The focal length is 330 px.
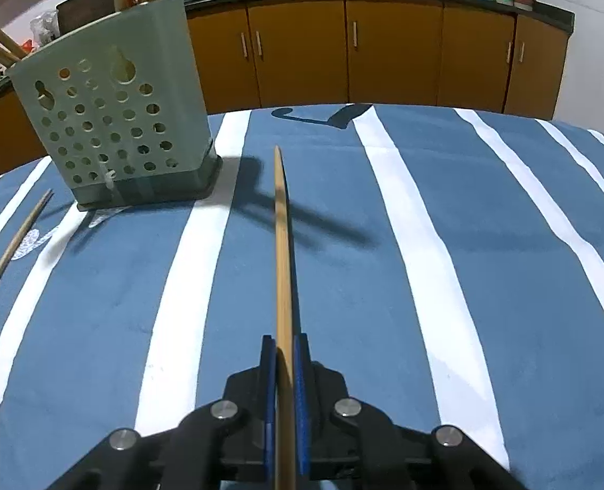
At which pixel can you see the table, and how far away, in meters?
[473, 290], 0.159 meters

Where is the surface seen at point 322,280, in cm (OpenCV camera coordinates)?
(1.1, 1.9, 17.0)

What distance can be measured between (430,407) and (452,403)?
0.035 feet

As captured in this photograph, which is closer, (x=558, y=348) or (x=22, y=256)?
(x=558, y=348)

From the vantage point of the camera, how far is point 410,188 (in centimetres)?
22.5

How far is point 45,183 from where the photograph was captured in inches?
11.20

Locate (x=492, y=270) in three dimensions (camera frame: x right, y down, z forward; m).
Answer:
(0.111, 0.013, 0.168)

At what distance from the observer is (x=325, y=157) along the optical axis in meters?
0.259

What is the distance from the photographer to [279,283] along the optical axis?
0.153 m

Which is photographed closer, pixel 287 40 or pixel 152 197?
pixel 152 197

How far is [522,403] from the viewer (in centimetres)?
11.2

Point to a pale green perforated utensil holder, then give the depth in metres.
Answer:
(116,120), 0.180 metres

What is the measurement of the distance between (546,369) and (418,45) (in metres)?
1.414

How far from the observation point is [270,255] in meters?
0.185

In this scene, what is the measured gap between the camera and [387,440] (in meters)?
0.061

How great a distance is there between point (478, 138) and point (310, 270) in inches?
9.49

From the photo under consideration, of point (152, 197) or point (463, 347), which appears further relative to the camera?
point (152, 197)

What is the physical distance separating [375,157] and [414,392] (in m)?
0.189

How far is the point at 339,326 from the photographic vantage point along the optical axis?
151 millimetres
